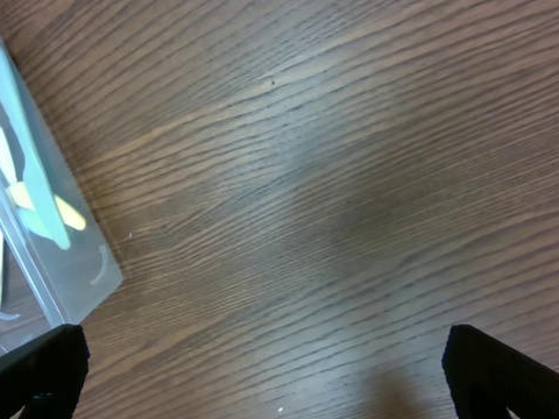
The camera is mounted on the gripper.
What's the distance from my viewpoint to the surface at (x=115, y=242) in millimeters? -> Approx. 318 mm
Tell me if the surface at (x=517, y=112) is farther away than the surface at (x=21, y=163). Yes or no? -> No
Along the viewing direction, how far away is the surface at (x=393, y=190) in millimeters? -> Approx. 282 mm
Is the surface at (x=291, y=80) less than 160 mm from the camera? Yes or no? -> No
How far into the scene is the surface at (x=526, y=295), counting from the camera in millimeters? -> Approx. 285 mm
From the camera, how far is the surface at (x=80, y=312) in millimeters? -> Approx. 277 mm
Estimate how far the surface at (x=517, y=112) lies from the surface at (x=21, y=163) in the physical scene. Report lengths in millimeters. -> Approx. 381 mm
